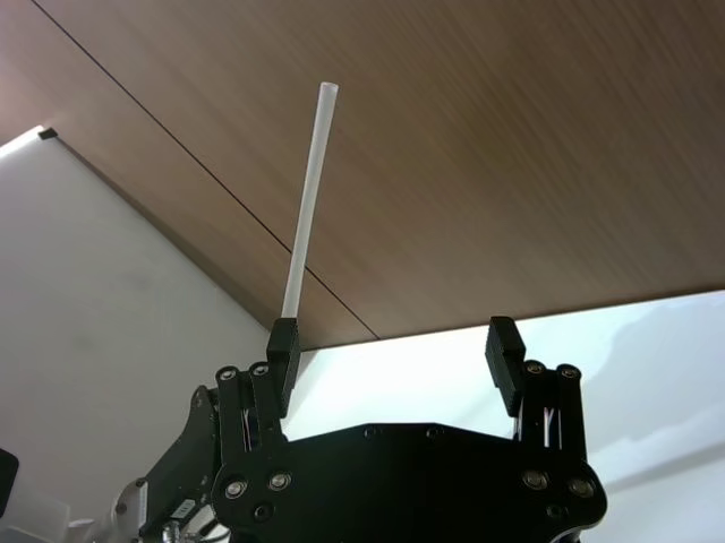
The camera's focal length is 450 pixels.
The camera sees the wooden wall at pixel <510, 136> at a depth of 13.4 in.
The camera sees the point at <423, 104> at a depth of 14.2 in.
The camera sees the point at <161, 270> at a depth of 35.2 in.
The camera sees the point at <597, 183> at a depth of 13.0 in.
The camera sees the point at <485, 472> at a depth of 4.4 in.
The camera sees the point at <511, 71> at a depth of 12.1 in.
